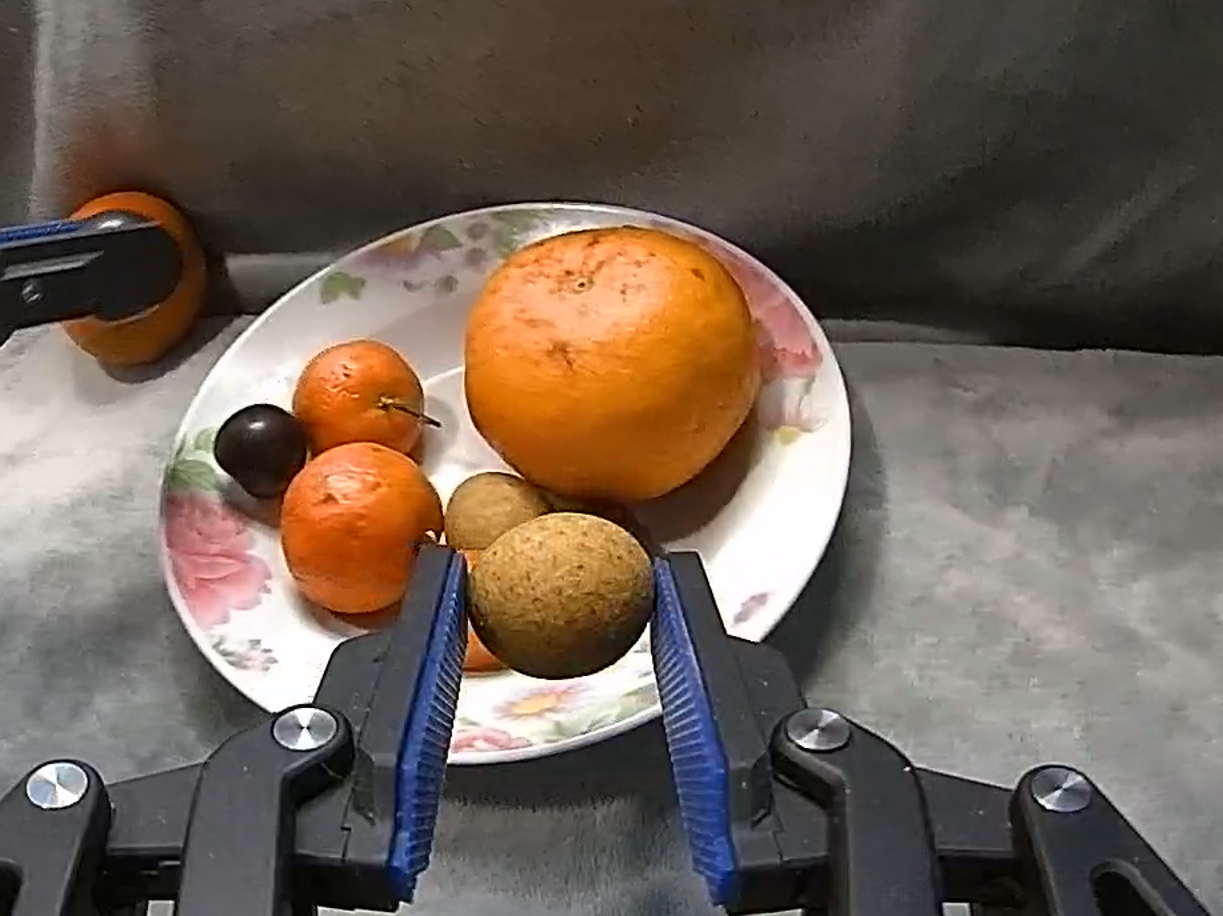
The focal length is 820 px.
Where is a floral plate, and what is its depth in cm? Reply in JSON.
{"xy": [760, 514], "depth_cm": 18.2}
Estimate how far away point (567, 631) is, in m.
0.11
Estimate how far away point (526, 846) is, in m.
0.15
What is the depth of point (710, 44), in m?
0.20
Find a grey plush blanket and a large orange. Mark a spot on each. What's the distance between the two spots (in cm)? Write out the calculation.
Grey plush blanket: pixel (1124, 568), depth ~ 16.5 cm
Large orange: pixel (612, 346), depth ~ 17.3 cm
Offset across the image ~ 14.3 cm
Depth offset = 17.3 - 16.5 = 0.8 cm
Straight-line distance = sqrt(offset across the image**2 + depth offset**2) = sqrt(14.3**2 + 0.8**2) = 14.3 cm
